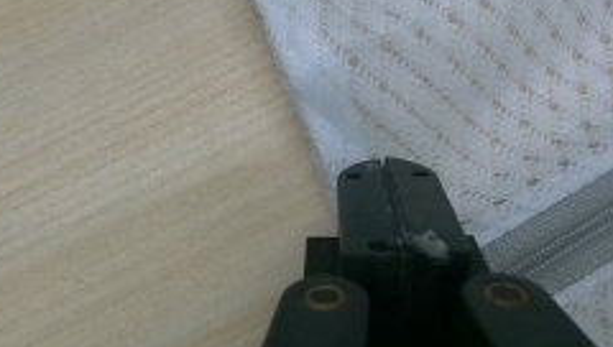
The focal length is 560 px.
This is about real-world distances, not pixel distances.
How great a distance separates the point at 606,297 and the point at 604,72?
2.10 inches

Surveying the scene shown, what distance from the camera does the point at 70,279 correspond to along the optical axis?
12.3cm

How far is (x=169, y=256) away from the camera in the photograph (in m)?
0.125

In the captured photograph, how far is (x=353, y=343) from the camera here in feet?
0.209

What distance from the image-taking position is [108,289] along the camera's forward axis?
0.123 m

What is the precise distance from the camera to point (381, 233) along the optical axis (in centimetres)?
8.0

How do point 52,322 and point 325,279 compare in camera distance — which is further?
point 52,322

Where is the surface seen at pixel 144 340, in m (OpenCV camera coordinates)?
(-0.035, 0.036, 0.123)

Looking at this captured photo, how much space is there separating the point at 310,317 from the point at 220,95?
0.073 meters

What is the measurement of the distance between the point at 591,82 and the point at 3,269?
0.448ft

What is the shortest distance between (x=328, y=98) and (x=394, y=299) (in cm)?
6.1

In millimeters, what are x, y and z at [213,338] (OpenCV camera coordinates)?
(-20, 36, 123)

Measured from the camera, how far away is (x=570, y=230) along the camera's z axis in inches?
3.83

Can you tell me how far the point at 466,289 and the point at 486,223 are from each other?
3.2 centimetres

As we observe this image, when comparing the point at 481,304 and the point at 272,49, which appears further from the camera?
the point at 272,49

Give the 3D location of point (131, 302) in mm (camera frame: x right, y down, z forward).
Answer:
(-38, 28, 124)

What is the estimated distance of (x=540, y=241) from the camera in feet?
0.319

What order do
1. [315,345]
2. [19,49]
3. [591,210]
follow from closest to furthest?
[315,345] → [591,210] → [19,49]

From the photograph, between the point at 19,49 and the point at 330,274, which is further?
the point at 19,49

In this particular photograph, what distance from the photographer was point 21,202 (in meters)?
0.126

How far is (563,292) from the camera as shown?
0.319 ft

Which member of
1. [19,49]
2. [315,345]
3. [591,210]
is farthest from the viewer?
[19,49]

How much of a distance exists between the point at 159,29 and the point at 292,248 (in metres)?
0.059
